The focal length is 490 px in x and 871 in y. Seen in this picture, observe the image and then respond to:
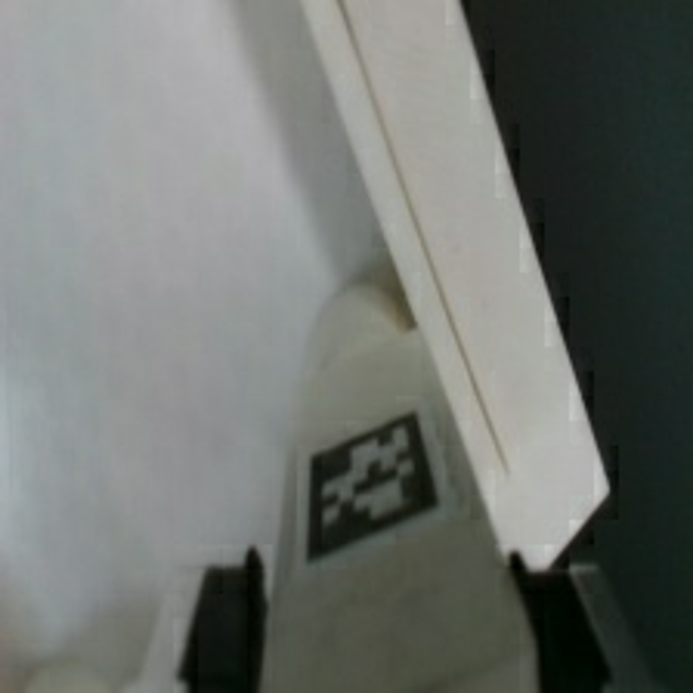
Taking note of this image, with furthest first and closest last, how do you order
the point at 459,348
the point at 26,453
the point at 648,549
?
the point at 648,549 > the point at 26,453 > the point at 459,348

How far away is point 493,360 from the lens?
119 mm

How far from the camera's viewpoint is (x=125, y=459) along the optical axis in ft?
0.465

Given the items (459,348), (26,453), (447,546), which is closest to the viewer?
(447,546)

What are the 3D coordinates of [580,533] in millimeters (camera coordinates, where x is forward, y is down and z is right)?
(163, 36, 76)

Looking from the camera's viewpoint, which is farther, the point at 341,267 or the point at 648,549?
the point at 648,549

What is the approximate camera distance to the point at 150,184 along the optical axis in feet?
0.423

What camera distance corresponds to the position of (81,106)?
0.124 m

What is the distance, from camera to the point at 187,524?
147 mm

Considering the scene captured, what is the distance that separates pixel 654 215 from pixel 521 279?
0.059 m

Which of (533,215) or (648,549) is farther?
(648,549)

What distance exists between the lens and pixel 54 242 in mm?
129

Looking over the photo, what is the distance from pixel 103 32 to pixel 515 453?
119mm

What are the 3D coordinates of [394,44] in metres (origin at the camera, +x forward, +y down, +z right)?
(0.104, -0.035, 0.009)

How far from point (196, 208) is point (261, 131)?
0.069 ft

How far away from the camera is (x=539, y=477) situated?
12.6cm

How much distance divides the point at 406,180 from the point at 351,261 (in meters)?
0.031

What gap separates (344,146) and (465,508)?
0.080 metres

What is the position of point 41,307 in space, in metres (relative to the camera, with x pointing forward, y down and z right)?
(0.132, -0.005, -0.083)

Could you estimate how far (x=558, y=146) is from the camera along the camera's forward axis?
0.456ft

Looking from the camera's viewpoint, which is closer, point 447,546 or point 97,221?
point 447,546

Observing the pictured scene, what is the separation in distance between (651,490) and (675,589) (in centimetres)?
2.6

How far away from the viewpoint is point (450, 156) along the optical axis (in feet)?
0.357
